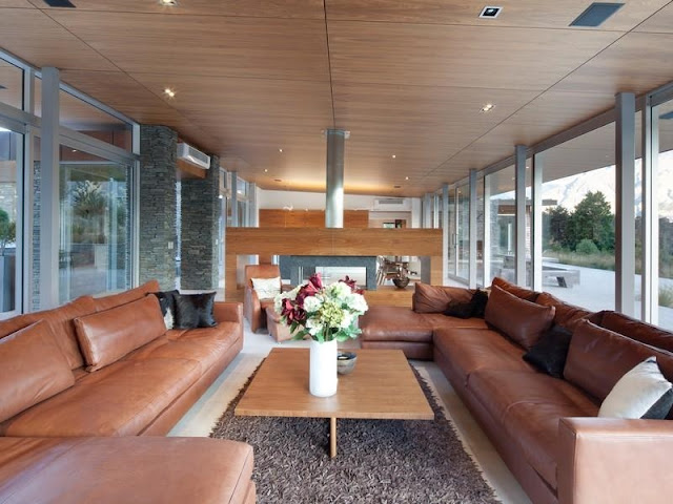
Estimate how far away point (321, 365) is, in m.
2.242
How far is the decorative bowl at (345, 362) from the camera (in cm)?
254.1
